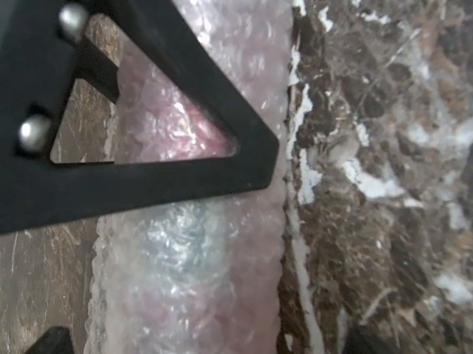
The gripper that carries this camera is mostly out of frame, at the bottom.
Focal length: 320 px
To have my jaws aim straight at the wine bottle @ (x=179, y=121), which way in my camera view: up or down? Tell me briefly. Go up to aim at the wine bottle @ (x=179, y=121).
What's the horizontal offset of the wine bottle @ (x=179, y=121) from the tool tip in this view? Tell me briefly. 8 millimeters to the left, approximately.
how much further does the gripper need to advance to be level with the wine bottle @ (x=179, y=121)
Tell me briefly. Close to 28 millimeters.
